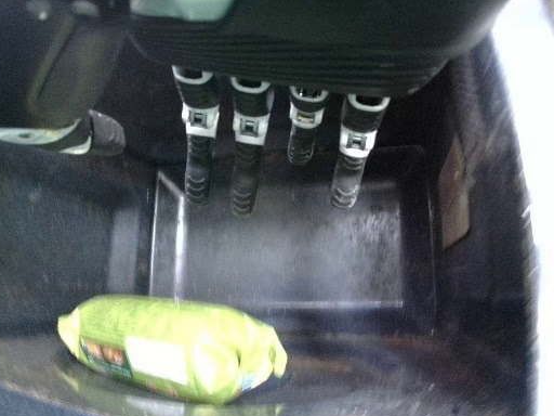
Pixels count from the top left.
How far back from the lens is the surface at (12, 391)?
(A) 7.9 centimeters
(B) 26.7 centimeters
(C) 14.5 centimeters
(C)
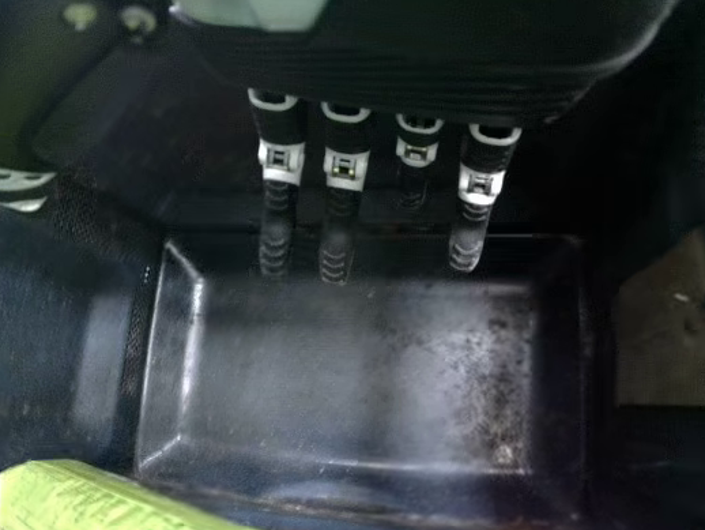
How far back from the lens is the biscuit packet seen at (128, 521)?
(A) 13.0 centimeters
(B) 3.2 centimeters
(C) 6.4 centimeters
(A)
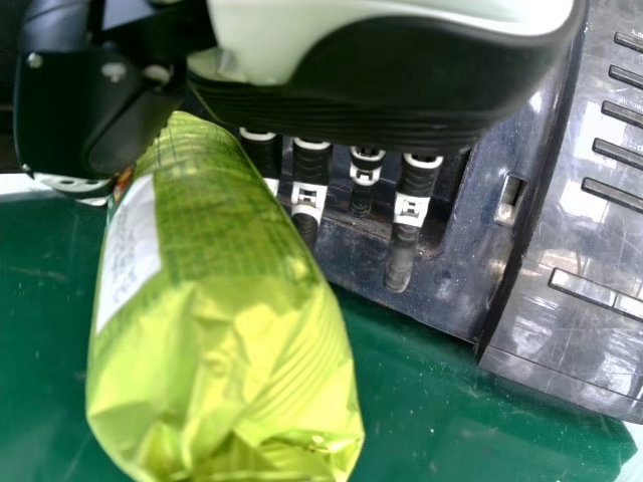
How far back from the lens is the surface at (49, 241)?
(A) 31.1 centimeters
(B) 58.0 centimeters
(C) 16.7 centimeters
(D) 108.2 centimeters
(C)
